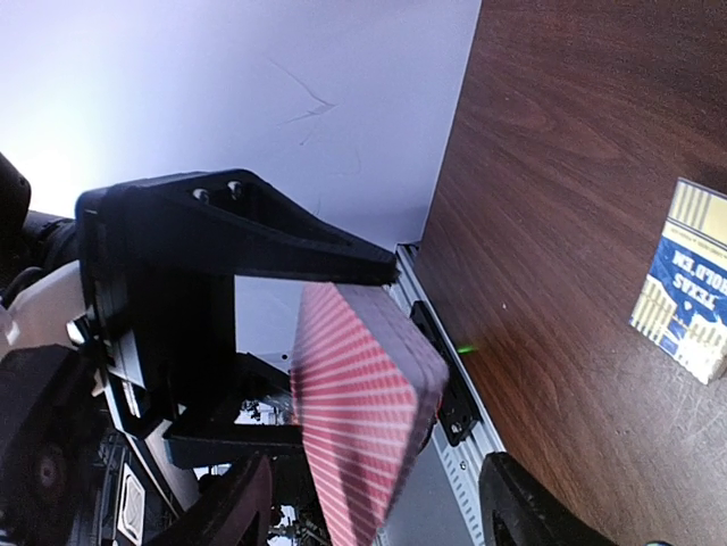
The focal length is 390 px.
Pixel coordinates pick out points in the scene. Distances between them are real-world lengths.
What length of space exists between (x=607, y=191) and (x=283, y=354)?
62.4 centimetres

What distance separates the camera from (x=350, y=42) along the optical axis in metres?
0.413

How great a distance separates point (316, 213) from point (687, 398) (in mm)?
496

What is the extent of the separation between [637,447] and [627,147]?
0.198 metres

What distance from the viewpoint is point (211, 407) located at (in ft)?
0.461

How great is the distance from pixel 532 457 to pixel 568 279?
0.529ft

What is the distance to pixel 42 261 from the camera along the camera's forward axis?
0.121 m

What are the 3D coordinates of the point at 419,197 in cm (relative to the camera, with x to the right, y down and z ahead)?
(7.5, -10.8, 56.5)

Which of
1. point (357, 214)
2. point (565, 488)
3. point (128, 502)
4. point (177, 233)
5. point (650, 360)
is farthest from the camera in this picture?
point (128, 502)

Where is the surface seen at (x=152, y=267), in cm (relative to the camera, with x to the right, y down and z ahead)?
(-6.8, -0.1, 10.9)

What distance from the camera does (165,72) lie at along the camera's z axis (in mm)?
388

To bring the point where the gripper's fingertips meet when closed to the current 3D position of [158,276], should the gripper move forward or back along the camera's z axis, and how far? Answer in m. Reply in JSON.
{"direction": "forward", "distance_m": 0.021}

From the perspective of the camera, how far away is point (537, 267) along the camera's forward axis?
12.04 inches

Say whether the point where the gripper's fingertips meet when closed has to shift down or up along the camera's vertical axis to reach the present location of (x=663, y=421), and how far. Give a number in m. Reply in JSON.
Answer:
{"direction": "down", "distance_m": 0.038}

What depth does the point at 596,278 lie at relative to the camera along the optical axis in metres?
0.241

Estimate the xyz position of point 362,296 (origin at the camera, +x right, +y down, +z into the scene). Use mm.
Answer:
(-2, 7, 103)

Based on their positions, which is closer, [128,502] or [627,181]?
[627,181]

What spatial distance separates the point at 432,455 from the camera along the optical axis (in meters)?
0.472

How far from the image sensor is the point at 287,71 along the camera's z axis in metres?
0.424

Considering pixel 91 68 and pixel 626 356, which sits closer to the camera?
pixel 626 356

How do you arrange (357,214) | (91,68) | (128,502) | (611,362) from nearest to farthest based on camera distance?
(611,362)
(91,68)
(357,214)
(128,502)

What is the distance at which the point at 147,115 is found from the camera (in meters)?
0.415

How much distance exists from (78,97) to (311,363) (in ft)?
1.659

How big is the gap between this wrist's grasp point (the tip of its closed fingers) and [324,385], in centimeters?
3.2

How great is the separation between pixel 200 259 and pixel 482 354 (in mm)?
339

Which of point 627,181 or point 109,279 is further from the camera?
point 627,181

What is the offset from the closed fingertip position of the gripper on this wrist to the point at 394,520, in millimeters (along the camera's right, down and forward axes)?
(44, 392, 498)
